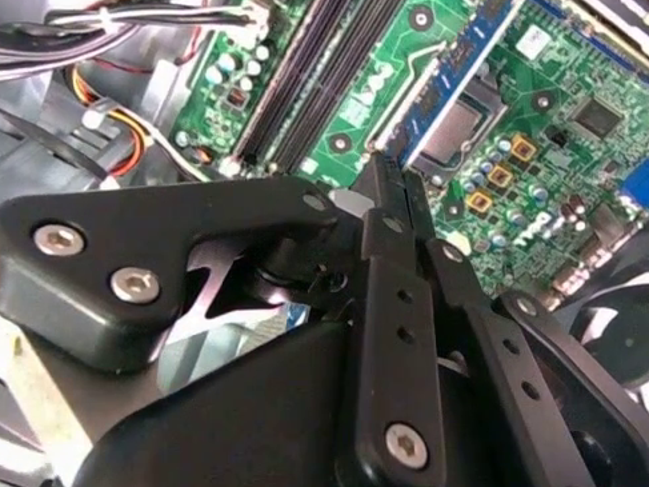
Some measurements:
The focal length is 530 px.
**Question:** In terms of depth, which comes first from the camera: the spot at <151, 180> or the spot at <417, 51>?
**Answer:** The spot at <417, 51>.

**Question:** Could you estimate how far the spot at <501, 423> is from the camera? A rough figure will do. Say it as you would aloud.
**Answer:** Eight centimetres.

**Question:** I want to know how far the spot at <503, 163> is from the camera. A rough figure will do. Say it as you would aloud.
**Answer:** Twenty-eight centimetres.

